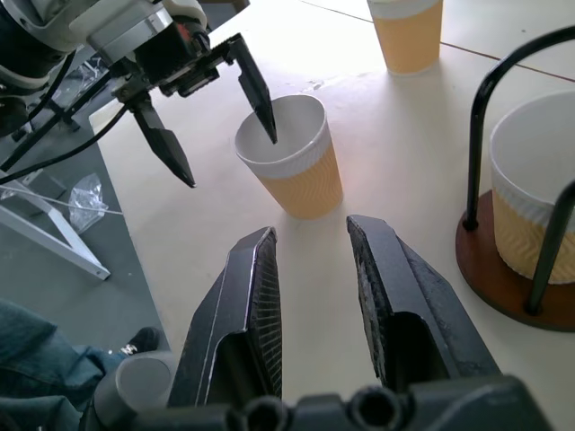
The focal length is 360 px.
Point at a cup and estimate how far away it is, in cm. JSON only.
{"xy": [296, 168], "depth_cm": 25.3}
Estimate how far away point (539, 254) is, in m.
0.172
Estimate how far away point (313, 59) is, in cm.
47.0
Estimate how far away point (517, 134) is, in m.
0.181
